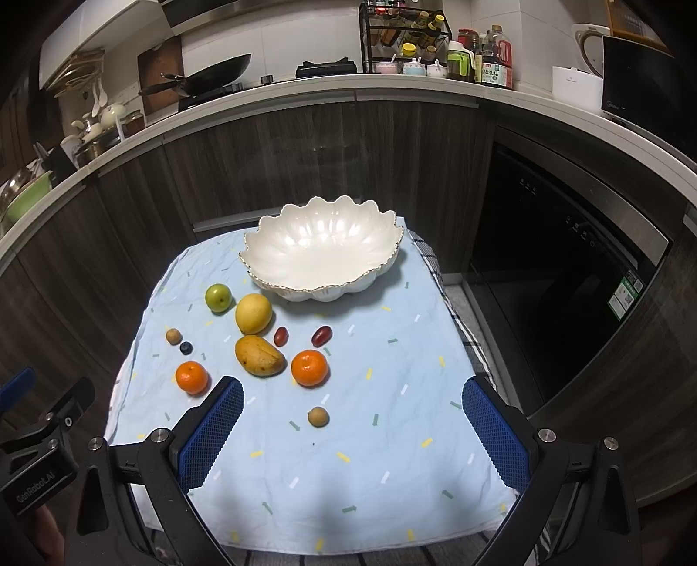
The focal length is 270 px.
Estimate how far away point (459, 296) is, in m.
1.047
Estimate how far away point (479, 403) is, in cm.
8.9
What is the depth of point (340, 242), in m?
0.536
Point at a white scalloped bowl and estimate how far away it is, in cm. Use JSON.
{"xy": [323, 250], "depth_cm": 52.2}
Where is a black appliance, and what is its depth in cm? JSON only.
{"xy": [565, 258], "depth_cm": 44.4}
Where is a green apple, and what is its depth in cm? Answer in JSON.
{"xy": [218, 295], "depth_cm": 40.4}
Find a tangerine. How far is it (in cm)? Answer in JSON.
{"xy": [308, 366], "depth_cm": 31.1}
